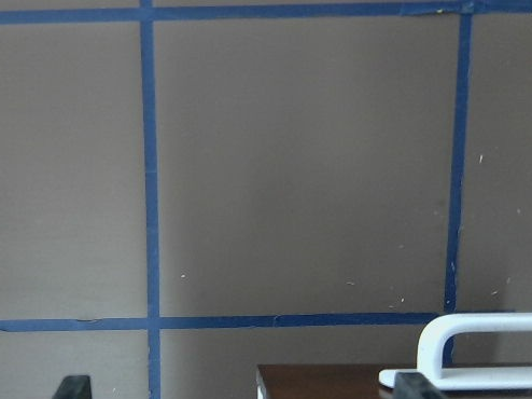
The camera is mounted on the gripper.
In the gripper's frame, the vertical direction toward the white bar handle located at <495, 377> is down.
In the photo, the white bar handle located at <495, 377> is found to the right of the gripper.
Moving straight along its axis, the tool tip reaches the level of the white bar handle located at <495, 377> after 0.122 m.
